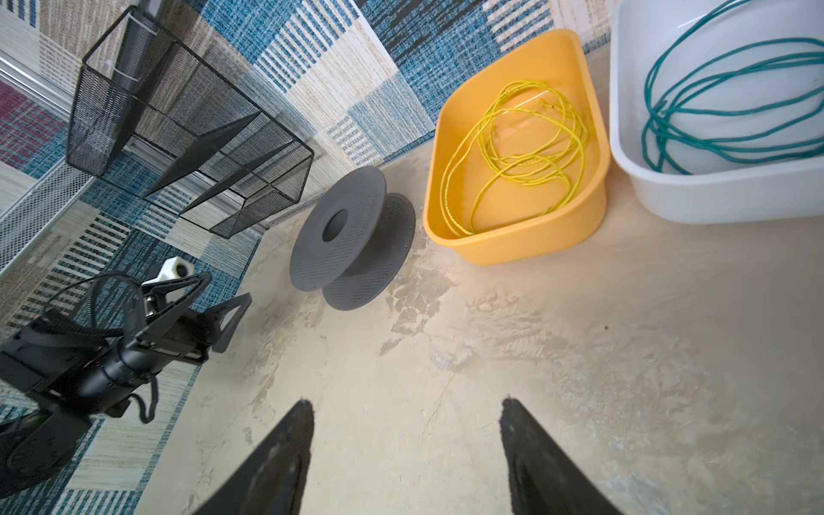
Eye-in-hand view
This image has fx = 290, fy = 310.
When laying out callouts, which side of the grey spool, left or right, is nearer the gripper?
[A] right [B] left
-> A
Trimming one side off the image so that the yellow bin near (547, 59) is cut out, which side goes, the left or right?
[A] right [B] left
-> A
